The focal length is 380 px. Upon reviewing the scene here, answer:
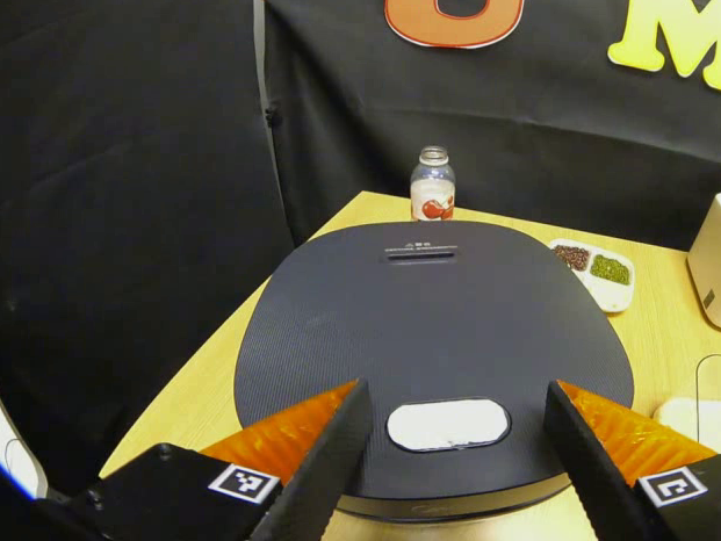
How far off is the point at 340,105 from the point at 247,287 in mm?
533

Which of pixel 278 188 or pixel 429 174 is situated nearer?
pixel 429 174

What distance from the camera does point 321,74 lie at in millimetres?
688

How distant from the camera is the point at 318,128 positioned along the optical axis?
77.4cm

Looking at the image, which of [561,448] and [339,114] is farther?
[339,114]

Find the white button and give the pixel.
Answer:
[447,425]

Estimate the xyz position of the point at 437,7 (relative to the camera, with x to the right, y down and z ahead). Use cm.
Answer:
(9.8, -55.6, 52.2)

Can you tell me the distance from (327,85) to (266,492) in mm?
798

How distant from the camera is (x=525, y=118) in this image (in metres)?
0.581

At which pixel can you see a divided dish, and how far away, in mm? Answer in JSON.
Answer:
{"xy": [595, 266], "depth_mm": 482}

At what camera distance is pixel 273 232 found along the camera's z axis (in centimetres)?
92.3

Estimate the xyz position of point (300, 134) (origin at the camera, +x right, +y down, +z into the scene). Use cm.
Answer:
(-15.6, -34.5, 79.9)

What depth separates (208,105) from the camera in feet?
2.138

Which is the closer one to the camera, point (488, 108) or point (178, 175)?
point (488, 108)

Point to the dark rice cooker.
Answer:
(430, 330)

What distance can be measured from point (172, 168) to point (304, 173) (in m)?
0.325

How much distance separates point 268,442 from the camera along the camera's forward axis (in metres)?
0.109

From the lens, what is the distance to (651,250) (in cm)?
50.9

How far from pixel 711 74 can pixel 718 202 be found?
0.303m

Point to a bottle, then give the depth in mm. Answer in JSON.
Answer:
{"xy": [432, 184], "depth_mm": 461}

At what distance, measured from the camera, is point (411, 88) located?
639mm
